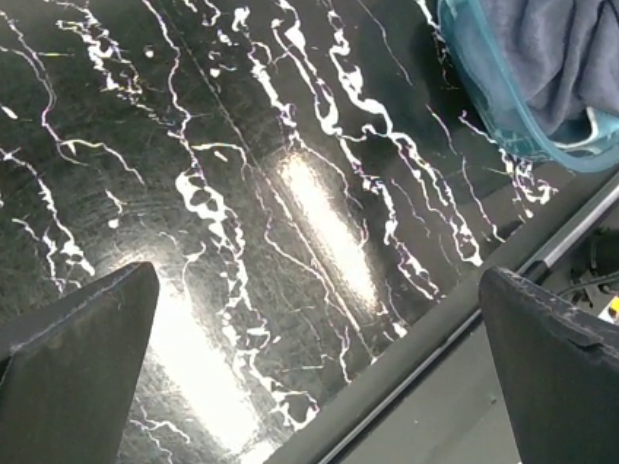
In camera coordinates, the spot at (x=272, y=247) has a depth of 43.0 cm.
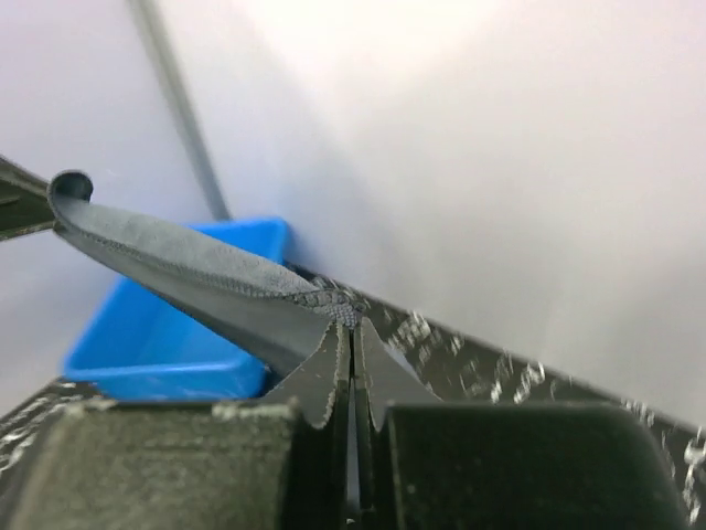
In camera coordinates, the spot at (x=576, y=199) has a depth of 51.3 cm.
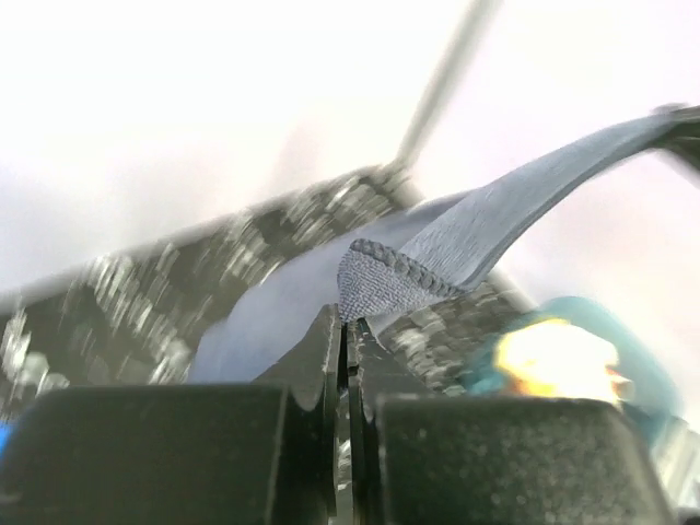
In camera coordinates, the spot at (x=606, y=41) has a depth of 62.8 cm.
